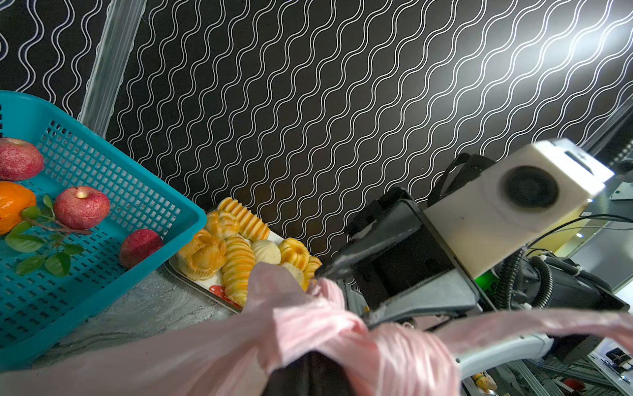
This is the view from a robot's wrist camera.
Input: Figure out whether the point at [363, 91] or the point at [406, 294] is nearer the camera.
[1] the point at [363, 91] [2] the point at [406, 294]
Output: 2
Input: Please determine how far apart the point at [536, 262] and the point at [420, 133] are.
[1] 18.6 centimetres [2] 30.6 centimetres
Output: 2
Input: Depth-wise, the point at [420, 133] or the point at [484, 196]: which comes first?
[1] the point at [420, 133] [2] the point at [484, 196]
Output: 2
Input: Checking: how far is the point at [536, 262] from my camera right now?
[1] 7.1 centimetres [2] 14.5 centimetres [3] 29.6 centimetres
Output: 3
